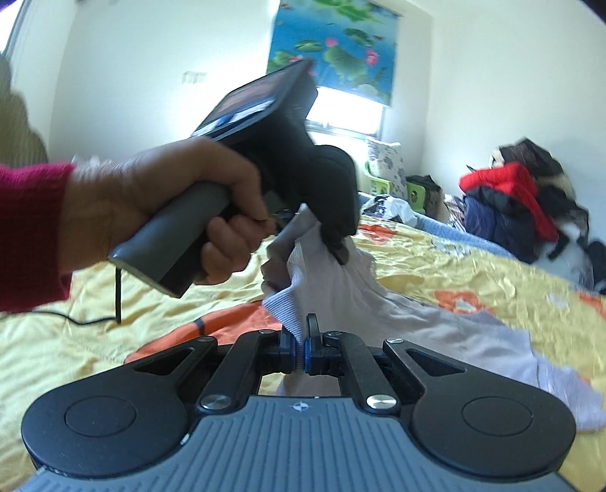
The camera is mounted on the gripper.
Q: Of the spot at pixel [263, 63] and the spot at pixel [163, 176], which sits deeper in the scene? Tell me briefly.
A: The spot at pixel [263, 63] is deeper.
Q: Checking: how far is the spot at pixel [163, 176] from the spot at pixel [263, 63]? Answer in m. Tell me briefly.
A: About 2.26m, straight-line.
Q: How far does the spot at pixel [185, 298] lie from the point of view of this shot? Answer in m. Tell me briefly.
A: Close to 0.30m.
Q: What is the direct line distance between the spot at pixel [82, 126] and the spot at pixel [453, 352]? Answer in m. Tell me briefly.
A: Straight line: 2.46m.
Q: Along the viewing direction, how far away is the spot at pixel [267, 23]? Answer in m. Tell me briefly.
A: Depth: 1.71m.
